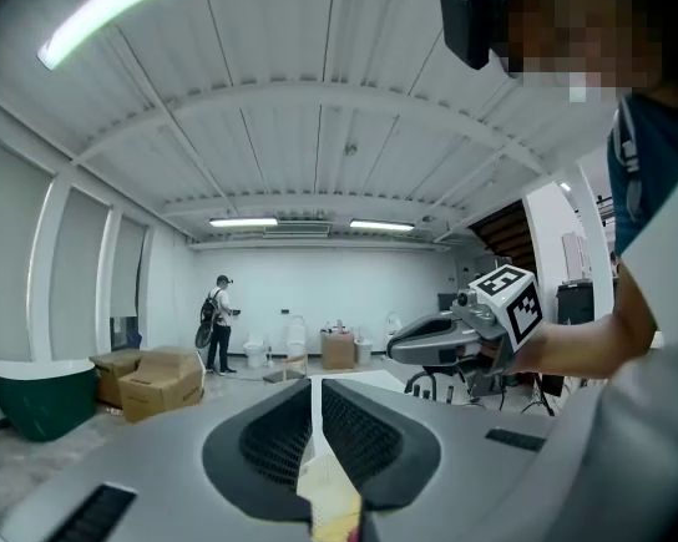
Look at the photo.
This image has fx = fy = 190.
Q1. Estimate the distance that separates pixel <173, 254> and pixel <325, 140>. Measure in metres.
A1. 3.64 m

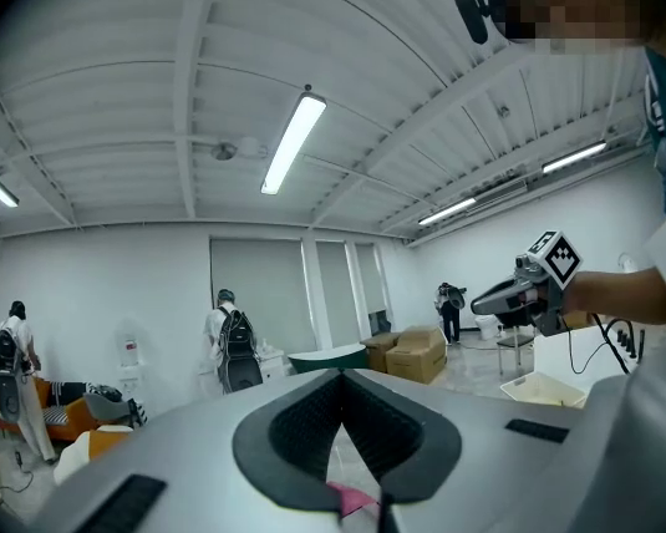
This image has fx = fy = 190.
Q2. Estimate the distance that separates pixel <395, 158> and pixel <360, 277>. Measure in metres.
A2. 2.39 m

